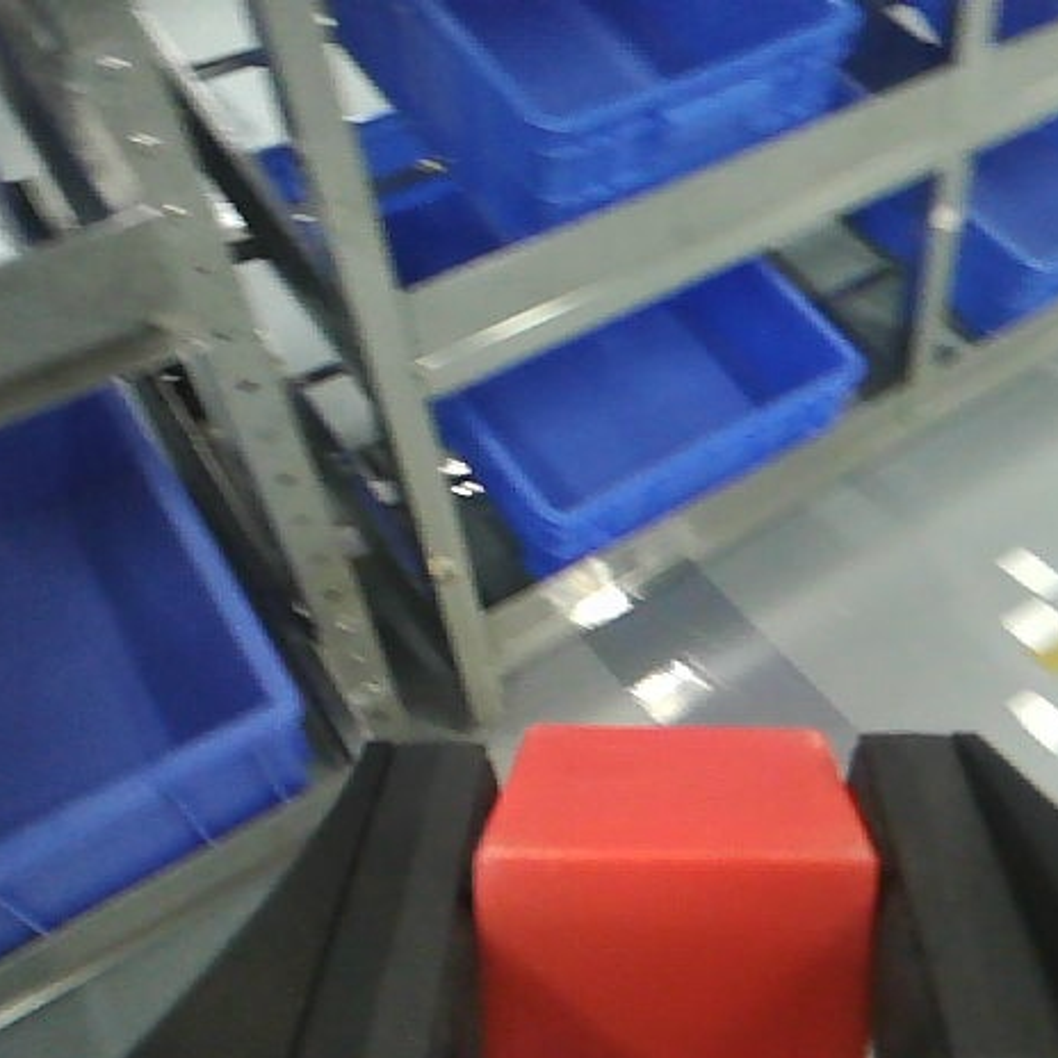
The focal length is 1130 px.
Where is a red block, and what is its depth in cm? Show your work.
Location: (676, 915)
Endpoints: (475, 909), (876, 909)
Apparent size = 876 - 475 = 401 px
Actual size ≈ 3.5 cm
Depth = focal length · actual size / apparent size = 1130 · 3.5 / 401 = 9.9 cm
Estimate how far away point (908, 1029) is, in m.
0.09
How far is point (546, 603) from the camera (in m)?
1.19
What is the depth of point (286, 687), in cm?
86.8
